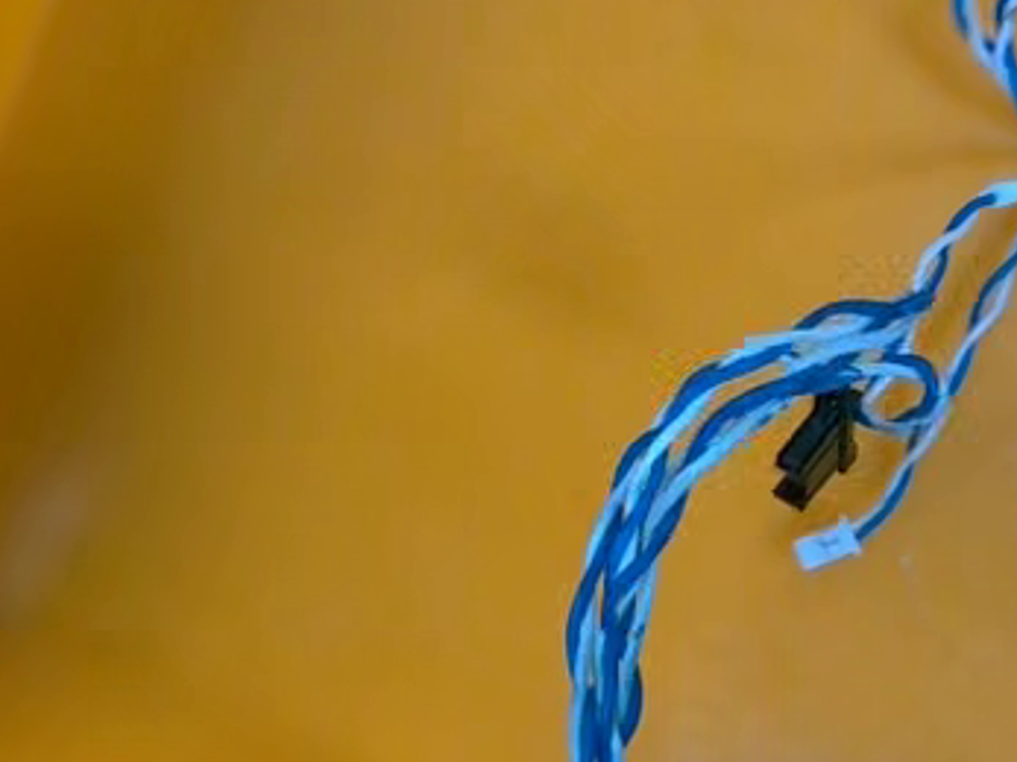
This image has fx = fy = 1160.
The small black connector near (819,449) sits 16cm from the camera.
